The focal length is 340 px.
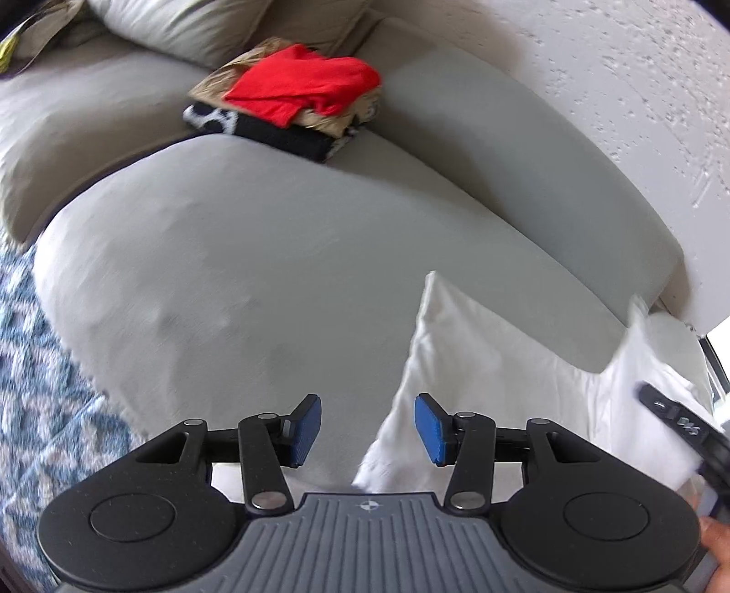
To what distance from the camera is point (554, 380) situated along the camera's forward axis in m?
0.367

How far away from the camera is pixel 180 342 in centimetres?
20.7

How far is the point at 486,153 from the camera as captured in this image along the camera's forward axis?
586mm

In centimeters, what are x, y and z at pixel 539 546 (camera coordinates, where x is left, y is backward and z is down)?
(-2.9, -4.3, 3.9)

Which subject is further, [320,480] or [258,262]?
[258,262]

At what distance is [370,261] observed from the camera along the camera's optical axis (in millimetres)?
349

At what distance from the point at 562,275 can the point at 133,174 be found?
0.691 meters

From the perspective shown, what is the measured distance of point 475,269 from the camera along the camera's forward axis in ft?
1.421

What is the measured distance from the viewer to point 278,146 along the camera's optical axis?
41.9 cm

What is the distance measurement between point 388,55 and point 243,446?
762mm

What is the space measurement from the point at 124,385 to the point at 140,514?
0.594 feet

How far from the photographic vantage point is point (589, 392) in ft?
1.288

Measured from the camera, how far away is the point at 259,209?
32.7 centimetres

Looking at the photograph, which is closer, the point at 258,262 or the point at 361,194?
the point at 258,262

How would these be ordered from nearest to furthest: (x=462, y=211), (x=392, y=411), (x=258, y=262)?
(x=392, y=411) < (x=258, y=262) < (x=462, y=211)

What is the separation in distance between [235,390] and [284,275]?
11.7 cm

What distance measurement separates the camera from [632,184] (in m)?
0.526

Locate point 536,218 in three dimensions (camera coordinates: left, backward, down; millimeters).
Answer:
(-334, -607, -202)

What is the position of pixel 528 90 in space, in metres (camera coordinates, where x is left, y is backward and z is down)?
(-0.322, -0.525, -0.470)

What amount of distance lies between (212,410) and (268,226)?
7.64 inches

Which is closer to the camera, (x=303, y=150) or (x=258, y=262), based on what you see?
(x=258, y=262)

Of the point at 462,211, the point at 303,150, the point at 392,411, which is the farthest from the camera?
the point at 462,211

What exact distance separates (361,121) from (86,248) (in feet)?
1.528
